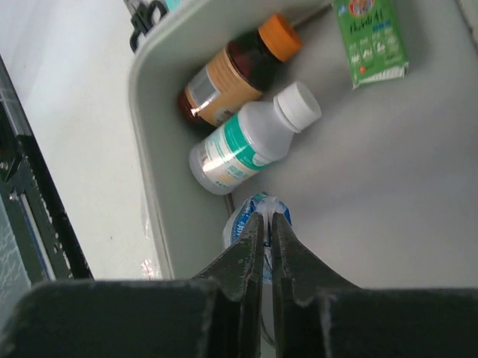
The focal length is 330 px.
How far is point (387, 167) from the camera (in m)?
0.210
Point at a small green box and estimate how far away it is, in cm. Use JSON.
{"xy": [370, 32], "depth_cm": 19.4}
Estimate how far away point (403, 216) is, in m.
0.205
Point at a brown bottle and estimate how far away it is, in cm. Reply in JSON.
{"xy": [234, 79], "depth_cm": 22.8}
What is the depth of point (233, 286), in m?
0.072
